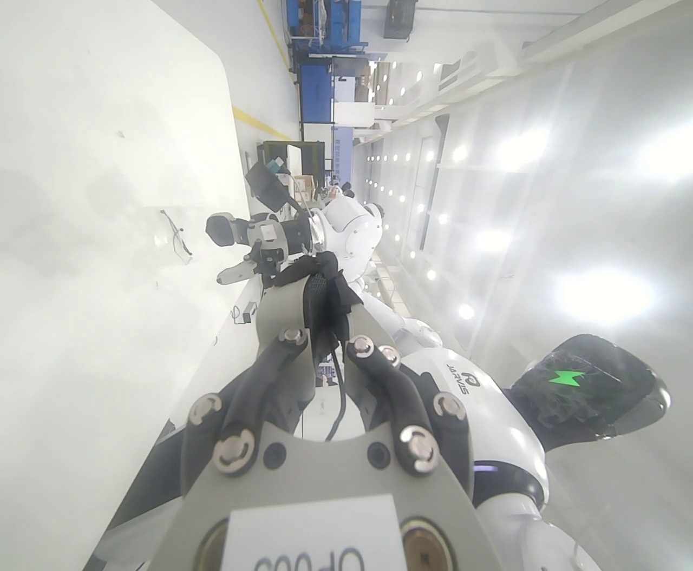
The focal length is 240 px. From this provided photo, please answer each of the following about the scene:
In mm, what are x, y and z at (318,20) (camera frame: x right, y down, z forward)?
(-270, -4820, 4412)

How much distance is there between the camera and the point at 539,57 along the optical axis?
4268 millimetres

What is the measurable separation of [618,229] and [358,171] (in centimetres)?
545.5

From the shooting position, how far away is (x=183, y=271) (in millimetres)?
456

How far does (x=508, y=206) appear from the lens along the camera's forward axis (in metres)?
4.676

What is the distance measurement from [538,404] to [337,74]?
21.903 feet

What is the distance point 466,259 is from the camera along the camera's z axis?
5413 millimetres

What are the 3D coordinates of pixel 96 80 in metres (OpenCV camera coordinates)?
(-0.281, -0.241, 0.286)

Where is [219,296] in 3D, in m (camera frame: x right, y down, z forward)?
(-0.285, 0.030, 0.603)

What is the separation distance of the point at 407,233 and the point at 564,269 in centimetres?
363.7

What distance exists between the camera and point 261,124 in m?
3.284

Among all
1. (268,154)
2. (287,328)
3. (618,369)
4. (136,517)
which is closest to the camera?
(287,328)

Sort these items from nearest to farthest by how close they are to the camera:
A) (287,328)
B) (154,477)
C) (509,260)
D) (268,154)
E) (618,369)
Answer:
(287,328) < (618,369) < (154,477) < (268,154) < (509,260)

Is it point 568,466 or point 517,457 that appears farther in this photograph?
point 568,466

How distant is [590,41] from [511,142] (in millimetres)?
1611

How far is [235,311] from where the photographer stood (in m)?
2.399

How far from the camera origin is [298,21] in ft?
14.572

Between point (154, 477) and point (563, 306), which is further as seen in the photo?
point (563, 306)

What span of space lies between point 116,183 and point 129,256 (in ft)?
0.307

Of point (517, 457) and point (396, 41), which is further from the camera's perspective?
point (396, 41)

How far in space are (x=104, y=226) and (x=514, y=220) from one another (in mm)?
5791

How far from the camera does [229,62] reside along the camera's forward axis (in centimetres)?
227.7

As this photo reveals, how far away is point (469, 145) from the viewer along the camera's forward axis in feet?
17.454
